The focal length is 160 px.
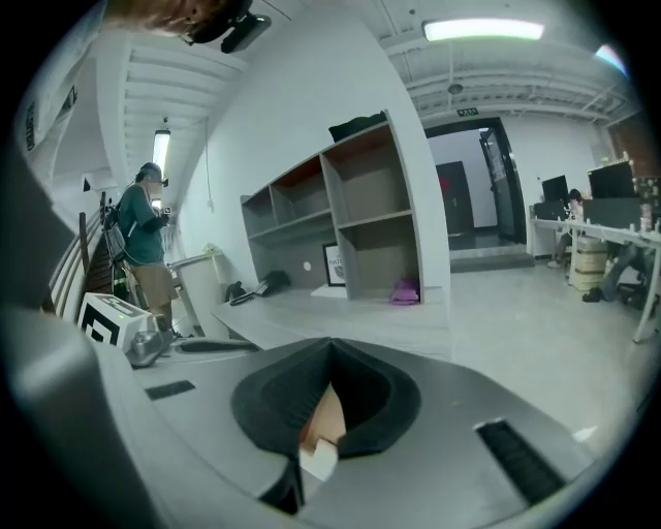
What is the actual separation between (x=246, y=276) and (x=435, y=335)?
1361mm

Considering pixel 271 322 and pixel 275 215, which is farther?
pixel 275 215

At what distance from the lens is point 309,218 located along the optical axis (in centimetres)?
57.6

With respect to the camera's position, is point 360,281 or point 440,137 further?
point 440,137

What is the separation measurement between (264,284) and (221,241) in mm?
996

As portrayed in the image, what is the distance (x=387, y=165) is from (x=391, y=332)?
1.762ft

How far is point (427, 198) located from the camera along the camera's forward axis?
0.454 meters

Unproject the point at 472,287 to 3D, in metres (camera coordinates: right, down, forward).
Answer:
(1.874, 0.385, 1.623)

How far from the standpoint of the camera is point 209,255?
1.042 meters

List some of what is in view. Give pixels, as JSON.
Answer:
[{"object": "person", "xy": [146, 242]}]

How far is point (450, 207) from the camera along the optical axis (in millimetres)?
2911

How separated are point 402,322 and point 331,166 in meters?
0.562

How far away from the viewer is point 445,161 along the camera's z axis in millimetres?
2503

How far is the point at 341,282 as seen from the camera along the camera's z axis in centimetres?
69.4

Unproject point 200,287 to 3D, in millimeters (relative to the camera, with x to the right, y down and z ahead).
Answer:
(-1030, 227, 992)

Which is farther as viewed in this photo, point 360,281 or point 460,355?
point 460,355

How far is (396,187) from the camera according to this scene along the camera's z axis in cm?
49.7

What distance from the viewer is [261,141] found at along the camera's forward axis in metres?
0.790
